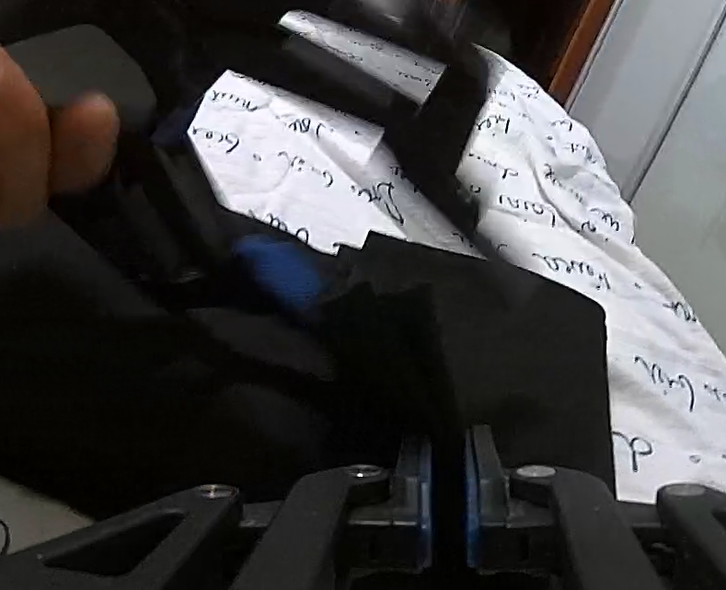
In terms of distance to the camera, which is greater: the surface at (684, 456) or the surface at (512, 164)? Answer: the surface at (512, 164)
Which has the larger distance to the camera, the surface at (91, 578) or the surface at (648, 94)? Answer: the surface at (648, 94)
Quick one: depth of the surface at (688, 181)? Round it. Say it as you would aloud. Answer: ninety-six centimetres
